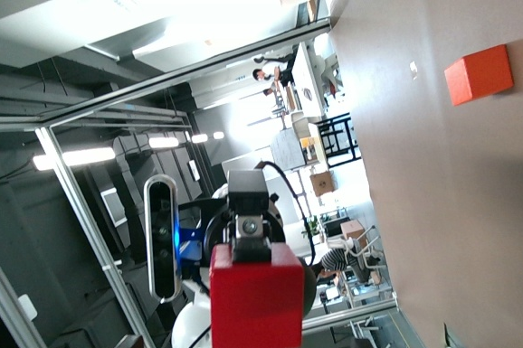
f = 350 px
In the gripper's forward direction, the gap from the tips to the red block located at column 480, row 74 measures 26cm.
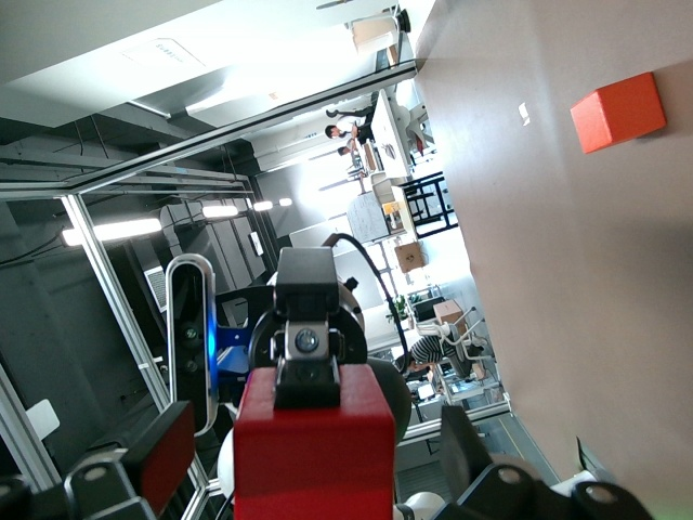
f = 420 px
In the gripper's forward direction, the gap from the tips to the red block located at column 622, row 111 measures 21cm.
